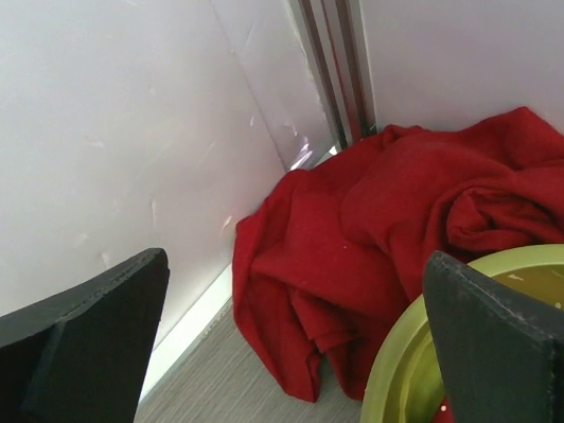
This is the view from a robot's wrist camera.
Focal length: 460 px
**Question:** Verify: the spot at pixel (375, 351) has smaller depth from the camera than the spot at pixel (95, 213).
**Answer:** no

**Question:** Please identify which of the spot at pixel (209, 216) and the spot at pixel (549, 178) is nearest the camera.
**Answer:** the spot at pixel (549, 178)

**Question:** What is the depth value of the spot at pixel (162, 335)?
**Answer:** 378 millimetres

